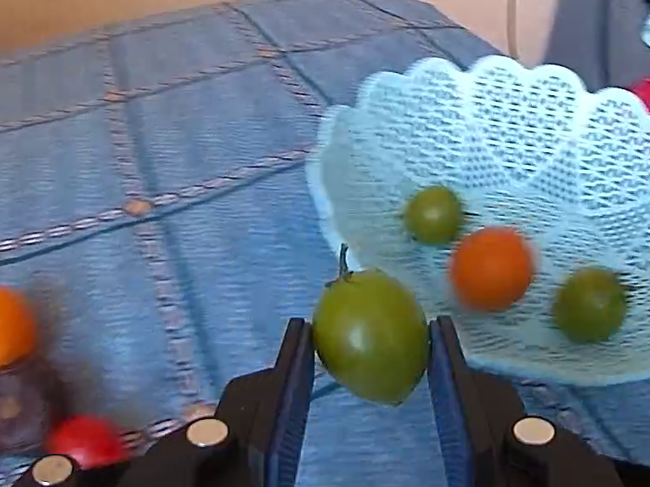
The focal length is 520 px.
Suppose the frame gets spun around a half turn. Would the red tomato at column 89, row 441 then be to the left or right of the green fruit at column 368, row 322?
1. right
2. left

1

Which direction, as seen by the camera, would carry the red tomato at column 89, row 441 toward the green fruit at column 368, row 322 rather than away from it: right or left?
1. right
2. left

1

